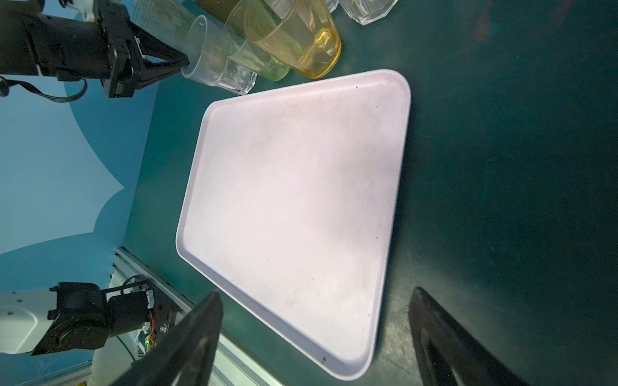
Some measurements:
The camera is separated from the point at [450, 32] by 196 millimetres.
From the lens, the point at [460, 303] is about 160 millimetres away.
The direct distance between the point at [425, 195] and the point at [136, 177] works out to 776 millimetres.
Relative to the camera, the point at [136, 177] sits at a depth of 649 millimetres.
Along the camera's viewing axis, the point at [425, 195] is 186 millimetres out.
The segment joining the point at [79, 130] and the point at [460, 303] has a length of 841 millimetres.
